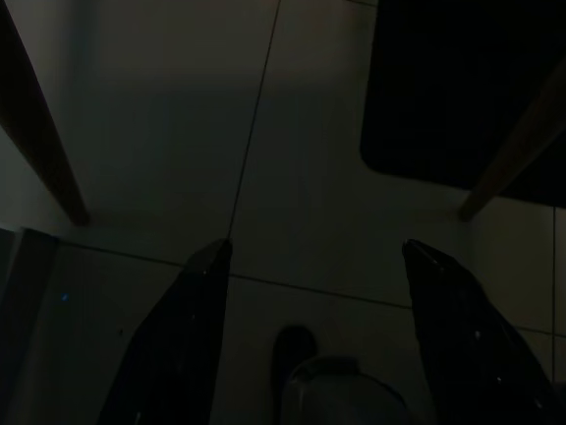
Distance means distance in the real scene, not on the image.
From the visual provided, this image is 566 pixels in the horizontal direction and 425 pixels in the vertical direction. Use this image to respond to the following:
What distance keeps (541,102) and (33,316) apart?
75.2 centimetres

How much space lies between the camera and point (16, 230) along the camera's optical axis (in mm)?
595

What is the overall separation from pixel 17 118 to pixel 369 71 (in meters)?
0.602

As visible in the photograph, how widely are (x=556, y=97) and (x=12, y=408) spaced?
2.698 feet

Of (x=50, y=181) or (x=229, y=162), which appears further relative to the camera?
(x=229, y=162)

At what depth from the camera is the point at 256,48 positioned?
750mm

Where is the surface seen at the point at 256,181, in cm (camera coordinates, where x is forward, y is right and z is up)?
(69.5, -4.6, 5.5)

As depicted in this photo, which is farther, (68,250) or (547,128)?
(68,250)

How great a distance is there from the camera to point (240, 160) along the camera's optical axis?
69.9 cm

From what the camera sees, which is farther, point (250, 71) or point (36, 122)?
point (250, 71)

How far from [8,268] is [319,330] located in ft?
1.584

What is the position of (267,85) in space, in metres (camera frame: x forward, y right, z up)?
(0.736, -0.028, 0.239)

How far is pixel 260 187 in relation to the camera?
2.275 ft

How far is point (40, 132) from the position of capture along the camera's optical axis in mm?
419

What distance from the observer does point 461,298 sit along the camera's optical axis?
0.264 ft

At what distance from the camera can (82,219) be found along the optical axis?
64.1cm

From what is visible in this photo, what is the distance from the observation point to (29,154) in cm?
44.5

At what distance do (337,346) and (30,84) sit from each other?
0.542 metres

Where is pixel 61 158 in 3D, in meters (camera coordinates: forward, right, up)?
(0.486, -0.273, 0.066)

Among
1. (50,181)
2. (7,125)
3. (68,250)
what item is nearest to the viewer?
(7,125)

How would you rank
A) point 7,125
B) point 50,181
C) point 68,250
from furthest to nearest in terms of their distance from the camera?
point 68,250, point 50,181, point 7,125

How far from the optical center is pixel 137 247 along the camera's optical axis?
65.3cm

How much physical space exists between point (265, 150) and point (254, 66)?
6.65 inches
